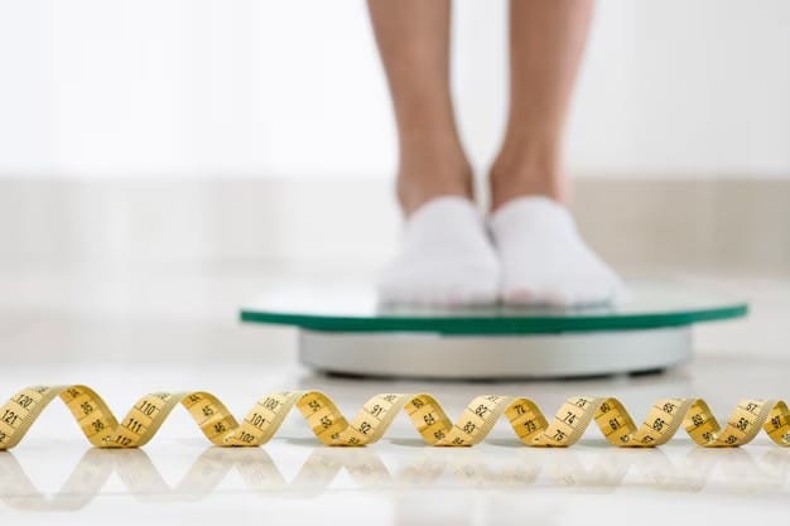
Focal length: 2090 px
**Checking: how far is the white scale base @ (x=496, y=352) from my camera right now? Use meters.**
1.333 meters.

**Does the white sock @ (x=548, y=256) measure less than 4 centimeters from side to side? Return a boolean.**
False

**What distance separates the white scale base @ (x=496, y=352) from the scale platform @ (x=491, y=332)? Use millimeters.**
16 millimeters.

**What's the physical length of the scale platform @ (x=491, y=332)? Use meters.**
0.324 meters.

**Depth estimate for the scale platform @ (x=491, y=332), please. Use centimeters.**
132.5 centimeters.

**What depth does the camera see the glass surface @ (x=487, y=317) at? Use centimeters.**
132.1 centimeters.

